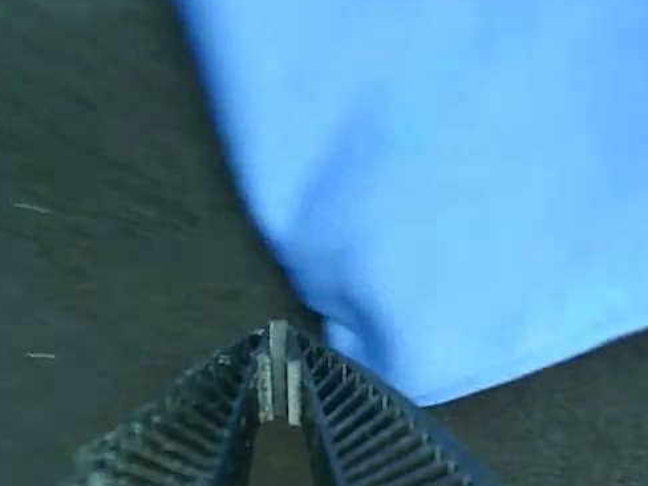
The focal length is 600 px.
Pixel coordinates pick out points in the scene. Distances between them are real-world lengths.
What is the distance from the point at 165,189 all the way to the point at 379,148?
2.32 inches

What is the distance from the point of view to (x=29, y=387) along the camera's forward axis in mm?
180

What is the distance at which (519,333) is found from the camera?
16.7 cm

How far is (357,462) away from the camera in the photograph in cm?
9.1

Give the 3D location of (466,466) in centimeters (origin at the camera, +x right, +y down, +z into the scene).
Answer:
(2.1, 3.3, 8.7)

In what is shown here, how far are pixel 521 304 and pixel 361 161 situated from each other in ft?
0.196

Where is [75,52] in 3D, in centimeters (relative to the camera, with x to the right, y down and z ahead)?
(-6.4, -4.9, 15.9)

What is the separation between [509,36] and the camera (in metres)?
0.151

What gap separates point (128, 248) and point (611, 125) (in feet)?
0.438

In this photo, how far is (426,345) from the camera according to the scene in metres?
0.167

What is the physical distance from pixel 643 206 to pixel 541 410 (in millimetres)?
63

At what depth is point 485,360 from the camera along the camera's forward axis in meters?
0.168

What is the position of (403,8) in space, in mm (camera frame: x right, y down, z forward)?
(19, -57, 148)

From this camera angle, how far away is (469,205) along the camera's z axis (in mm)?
161

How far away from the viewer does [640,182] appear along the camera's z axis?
15.8 centimetres

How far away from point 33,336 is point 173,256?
0.158 feet

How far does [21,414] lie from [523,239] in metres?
0.155

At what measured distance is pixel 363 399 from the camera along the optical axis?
106 millimetres
